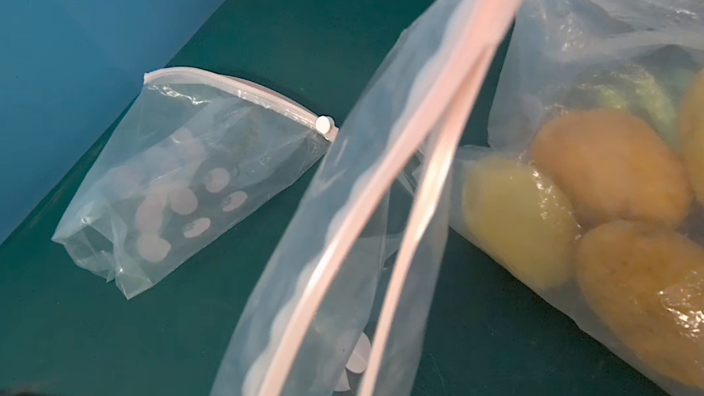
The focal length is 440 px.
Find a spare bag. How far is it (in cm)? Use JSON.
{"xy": [193, 177], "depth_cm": 39.3}
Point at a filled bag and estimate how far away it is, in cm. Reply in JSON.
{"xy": [668, 217], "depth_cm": 22.6}
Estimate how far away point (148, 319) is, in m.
0.373
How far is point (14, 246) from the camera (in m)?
0.482
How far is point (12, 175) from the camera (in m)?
0.517
